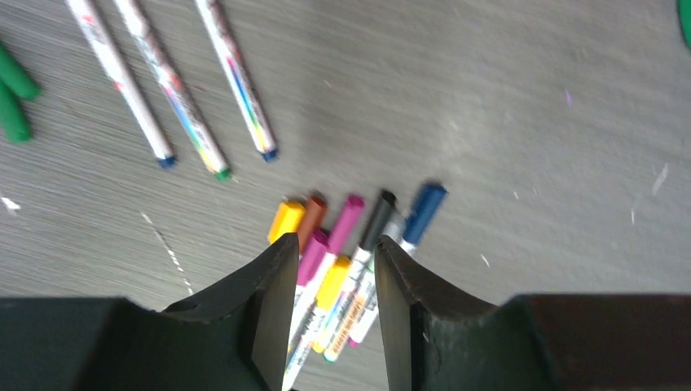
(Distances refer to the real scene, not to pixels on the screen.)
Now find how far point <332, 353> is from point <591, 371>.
About 26.6 centimeters

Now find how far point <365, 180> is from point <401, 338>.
About 15.3 centimeters

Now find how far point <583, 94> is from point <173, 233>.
About 27.5 centimeters

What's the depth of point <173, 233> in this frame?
About 24.9 centimeters

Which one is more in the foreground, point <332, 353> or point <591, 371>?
Point <591, 371>

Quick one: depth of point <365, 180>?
About 22.6 centimeters

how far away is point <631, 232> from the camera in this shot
About 23.0 centimeters

